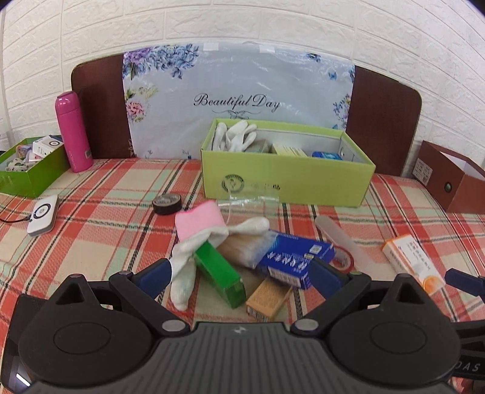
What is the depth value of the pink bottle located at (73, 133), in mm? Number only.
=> 394
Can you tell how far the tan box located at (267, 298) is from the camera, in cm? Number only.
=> 21.3
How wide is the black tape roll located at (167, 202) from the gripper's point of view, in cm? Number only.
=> 4.6
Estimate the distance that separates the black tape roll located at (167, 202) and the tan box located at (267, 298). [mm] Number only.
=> 208
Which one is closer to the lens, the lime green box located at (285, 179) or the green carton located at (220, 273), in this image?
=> green carton
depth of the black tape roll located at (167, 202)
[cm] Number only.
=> 33.3
